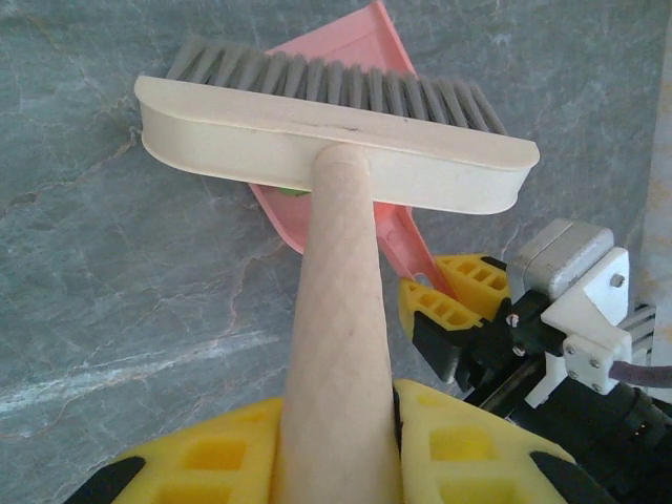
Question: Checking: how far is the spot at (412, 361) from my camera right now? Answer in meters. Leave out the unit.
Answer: 0.351

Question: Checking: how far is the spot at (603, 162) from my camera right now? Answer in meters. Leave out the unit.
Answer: 0.490

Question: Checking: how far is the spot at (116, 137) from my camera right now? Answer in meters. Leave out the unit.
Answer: 0.205

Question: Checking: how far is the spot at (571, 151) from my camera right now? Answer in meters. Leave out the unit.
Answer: 0.447

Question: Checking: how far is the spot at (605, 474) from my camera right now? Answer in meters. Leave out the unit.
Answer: 0.182

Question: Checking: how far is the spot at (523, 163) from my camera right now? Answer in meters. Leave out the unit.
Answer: 0.155

